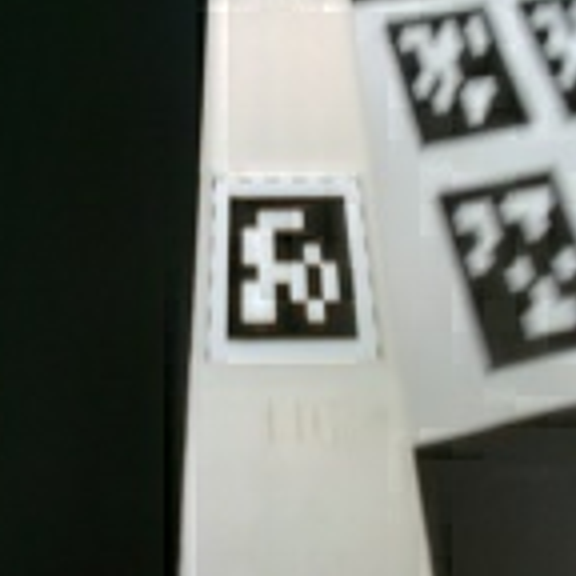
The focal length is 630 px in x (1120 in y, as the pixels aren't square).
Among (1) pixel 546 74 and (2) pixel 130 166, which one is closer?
(2) pixel 130 166

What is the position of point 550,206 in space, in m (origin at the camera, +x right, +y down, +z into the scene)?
(0.097, -0.017, 0.238)

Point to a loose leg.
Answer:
(286, 406)

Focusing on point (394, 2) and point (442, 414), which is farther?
point (394, 2)

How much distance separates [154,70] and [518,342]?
0.497 feet

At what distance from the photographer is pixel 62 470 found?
7.16 inches

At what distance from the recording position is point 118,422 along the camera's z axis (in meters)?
0.190

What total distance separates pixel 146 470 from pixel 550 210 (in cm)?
15.5

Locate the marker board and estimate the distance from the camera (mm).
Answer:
[554,166], 247 mm

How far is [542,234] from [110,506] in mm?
159

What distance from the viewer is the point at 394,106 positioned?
0.257 m

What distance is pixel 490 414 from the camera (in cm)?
19.8

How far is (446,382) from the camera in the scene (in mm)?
202

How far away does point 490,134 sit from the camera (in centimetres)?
25.3

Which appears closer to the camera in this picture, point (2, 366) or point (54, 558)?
point (54, 558)

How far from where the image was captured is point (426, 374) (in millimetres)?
203

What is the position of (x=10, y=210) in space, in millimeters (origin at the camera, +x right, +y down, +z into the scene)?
(-99, -16, 222)

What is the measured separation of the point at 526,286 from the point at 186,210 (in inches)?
4.72

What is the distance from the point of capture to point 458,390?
20.1cm
